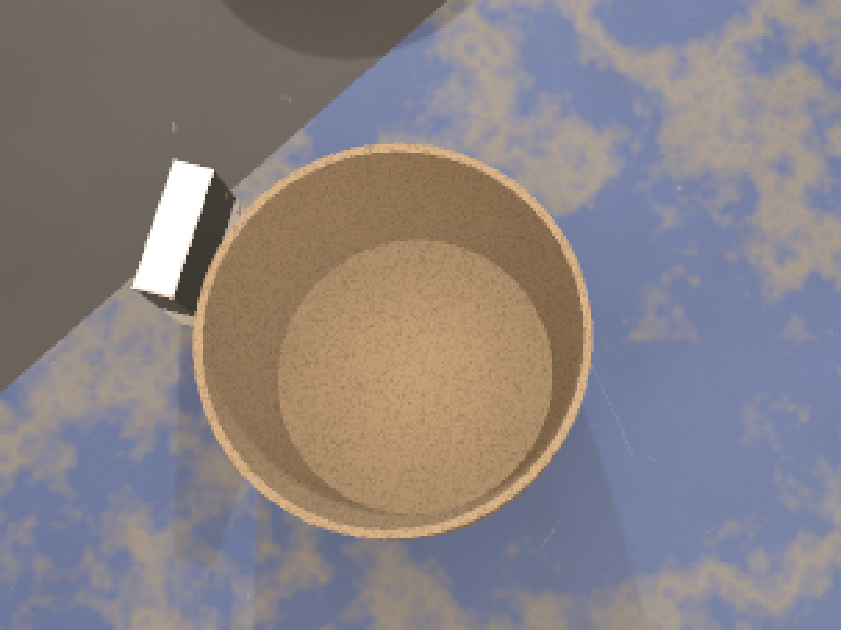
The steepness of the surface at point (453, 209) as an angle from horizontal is 84°.
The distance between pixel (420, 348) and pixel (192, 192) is 97 millimetres.
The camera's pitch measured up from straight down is 10°.
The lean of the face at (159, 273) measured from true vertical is 89°.
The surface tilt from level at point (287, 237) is 86°.
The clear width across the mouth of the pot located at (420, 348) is 106 millimetres.
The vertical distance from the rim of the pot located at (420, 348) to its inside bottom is 85 millimetres.
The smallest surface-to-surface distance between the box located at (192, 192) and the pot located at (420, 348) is 13 millimetres.
